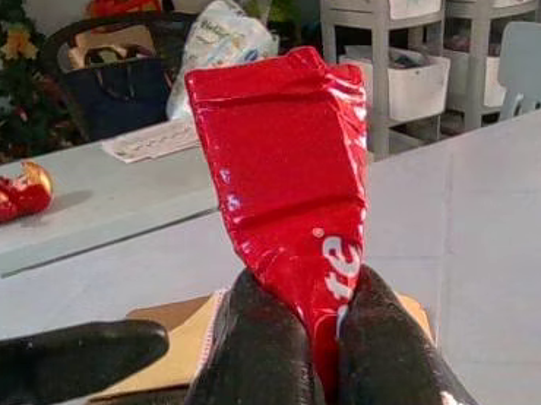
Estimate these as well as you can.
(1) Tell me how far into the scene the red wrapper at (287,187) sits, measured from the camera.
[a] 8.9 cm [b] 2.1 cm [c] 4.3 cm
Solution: a
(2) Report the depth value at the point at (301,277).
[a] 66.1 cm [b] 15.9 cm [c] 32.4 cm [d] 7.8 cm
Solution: d
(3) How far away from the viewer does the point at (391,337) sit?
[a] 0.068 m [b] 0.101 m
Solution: a
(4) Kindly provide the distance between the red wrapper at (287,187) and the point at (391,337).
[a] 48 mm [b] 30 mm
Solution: b
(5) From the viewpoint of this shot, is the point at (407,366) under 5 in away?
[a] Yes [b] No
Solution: a
